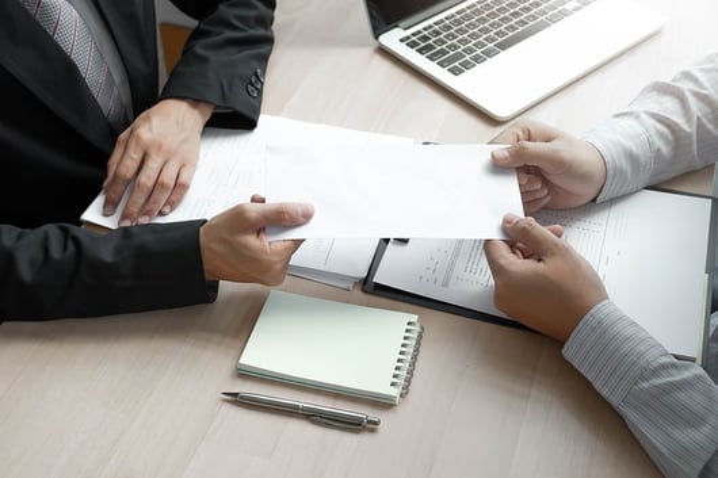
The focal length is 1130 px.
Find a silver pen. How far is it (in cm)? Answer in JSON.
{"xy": [308, 410], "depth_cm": 93.9}
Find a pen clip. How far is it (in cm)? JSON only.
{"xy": [336, 423], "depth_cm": 93.4}
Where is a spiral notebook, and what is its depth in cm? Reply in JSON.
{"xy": [333, 347], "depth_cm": 97.6}
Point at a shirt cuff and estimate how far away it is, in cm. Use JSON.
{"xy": [611, 351], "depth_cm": 94.5}
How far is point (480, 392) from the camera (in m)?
0.95
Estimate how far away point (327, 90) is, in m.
1.25
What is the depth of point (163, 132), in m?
1.16
